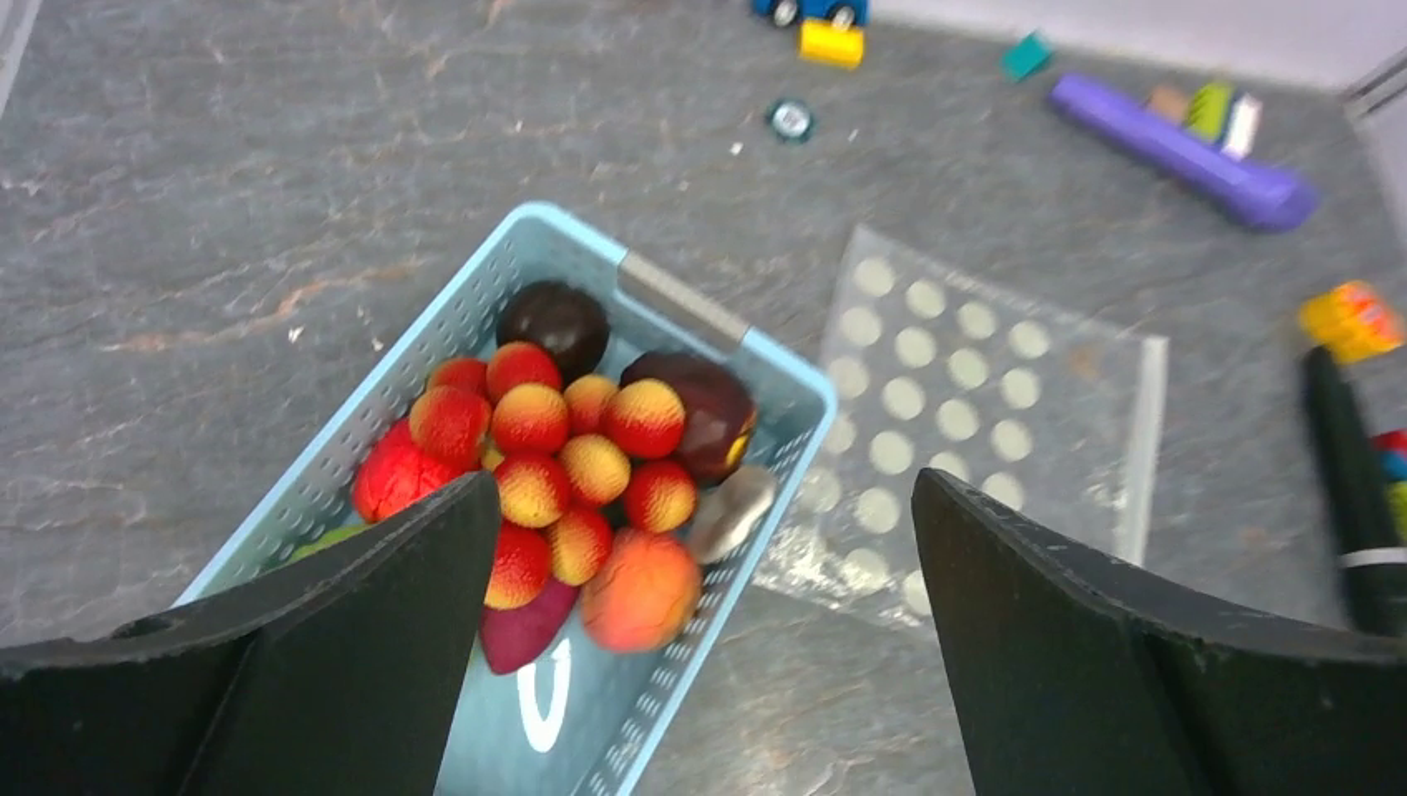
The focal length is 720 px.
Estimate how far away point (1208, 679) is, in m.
0.061
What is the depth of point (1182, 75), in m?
0.672
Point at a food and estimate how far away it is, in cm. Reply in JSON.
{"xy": [555, 315], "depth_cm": 40.5}
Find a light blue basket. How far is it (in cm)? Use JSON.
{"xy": [559, 725], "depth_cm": 39.0}
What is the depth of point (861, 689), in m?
0.431
